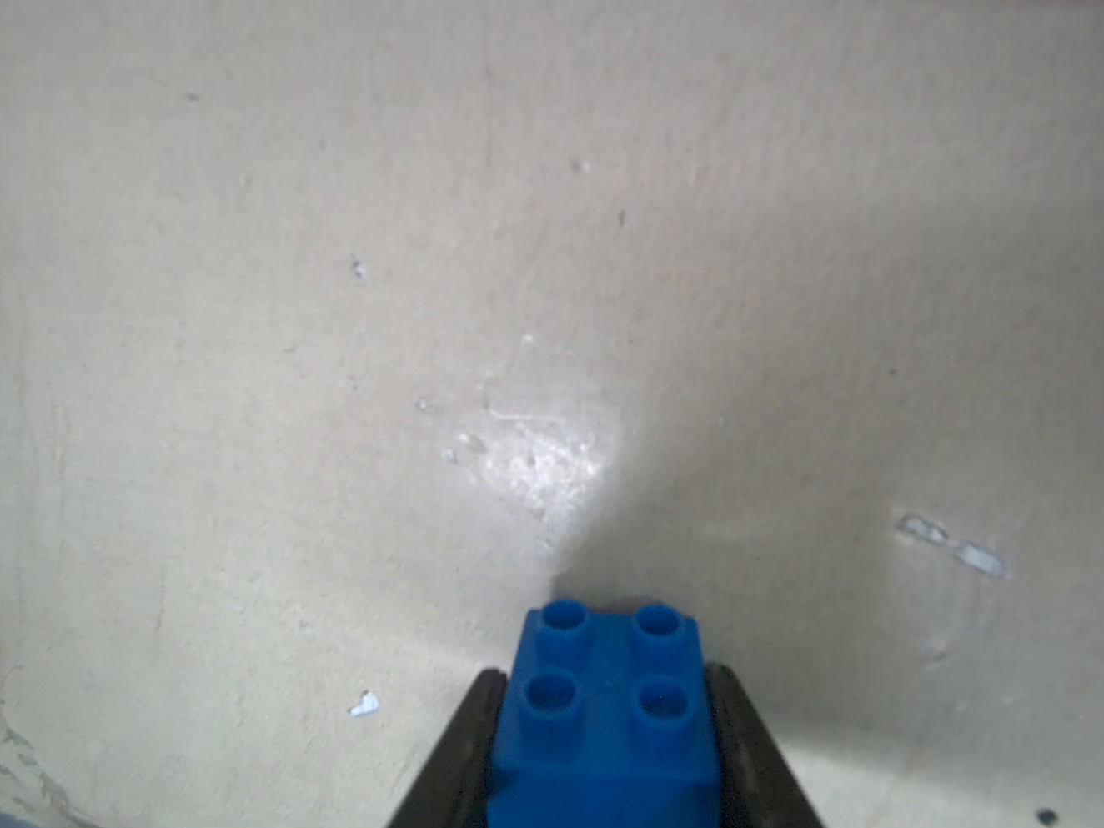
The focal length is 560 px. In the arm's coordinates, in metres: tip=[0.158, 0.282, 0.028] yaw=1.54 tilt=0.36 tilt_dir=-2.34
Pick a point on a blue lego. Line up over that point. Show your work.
Blue lego: at (601, 767)
Where the gripper would land: (599, 707)
Offset right in the image ~ 0.005 m
Offset up in the image ~ 0.008 m, after correcting for the viewing angle (in raw pixels, the point is below the landing spot)
Image right, in the arm's axes = (cos(yaw), sin(yaw)) = (cos(1.54), sin(1.54)) = (0.031, 1.000)
Image up, in the arm's axes = (-sin(yaw), cos(yaw)) = (-1.000, 0.031)
Move = offset right * image right + offset up * image up = 0.005 * (0.031, 1.000) + 0.008 * (-1.000, 0.031) = (-0.008, 0.005) m
New position = tip + move = (0.158, 0.282) + (-0.008, 0.005) = (0.150, 0.287) m
Length of the move = sqrt((-0.008)**2 + 0.005**2) = 0.009 m
Lined up before moving (within 0.02 m)? 0.009 < 0.02, so yes
